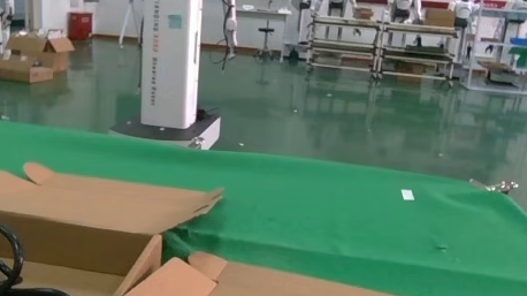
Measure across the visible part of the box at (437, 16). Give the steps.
Physical span: about 38.8 cm
Endpoints: (425, 16), (454, 18)
Apparent span = sqrt((454 - 425)^2 + (18 - 16)^2) = 29 px
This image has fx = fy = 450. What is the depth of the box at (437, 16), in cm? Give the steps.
Depth = focal length * physical span / apparent span = 450 * 38.8 / 29 = 602.1 cm
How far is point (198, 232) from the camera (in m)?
0.542
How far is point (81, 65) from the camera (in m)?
5.724
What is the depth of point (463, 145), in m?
3.696
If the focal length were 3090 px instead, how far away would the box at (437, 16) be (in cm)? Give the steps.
Depth = focal length * physical span / apparent span = 3090 * 38.8 / 29 = 4134.2 cm
